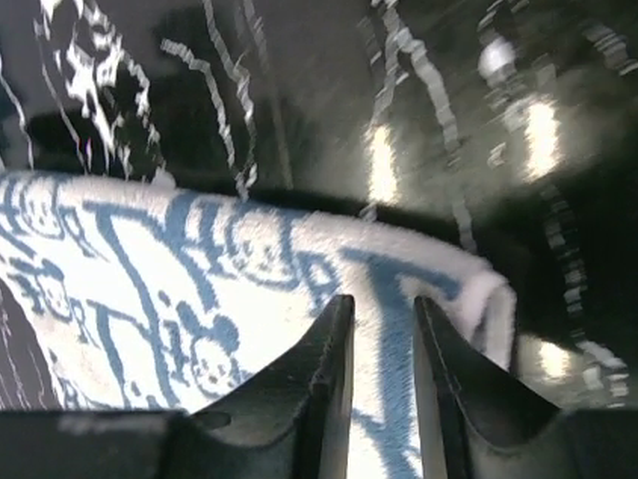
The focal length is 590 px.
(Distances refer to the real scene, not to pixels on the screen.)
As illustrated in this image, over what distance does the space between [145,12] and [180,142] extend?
0.136ft

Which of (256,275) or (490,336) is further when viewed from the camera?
(256,275)

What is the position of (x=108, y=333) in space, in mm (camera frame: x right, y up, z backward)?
(-91, -41, -269)

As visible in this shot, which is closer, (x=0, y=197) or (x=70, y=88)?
(x=70, y=88)

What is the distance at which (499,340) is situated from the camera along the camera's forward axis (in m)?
0.140

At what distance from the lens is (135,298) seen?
0.240m

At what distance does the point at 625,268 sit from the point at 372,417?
87 mm

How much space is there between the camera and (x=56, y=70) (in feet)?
0.778

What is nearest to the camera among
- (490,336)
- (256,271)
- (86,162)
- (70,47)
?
(490,336)

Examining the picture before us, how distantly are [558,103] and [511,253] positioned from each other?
3.6cm

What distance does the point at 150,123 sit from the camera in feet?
0.687

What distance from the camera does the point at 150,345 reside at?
9.78 inches

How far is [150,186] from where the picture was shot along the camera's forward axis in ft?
0.681

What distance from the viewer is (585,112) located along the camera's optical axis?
0.112 m

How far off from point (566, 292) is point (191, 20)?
5.14 inches

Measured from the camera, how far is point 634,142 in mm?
108

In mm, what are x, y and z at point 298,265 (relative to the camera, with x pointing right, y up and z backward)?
(-5, -7, -169)

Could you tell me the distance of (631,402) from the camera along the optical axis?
0.127 meters

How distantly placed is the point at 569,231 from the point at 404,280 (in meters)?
0.043

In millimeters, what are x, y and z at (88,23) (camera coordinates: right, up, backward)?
(-79, 75, -213)

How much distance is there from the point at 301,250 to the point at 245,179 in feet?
0.114

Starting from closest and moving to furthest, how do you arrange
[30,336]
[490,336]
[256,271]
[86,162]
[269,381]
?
[269,381]
[490,336]
[256,271]
[86,162]
[30,336]

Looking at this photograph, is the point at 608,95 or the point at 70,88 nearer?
the point at 608,95
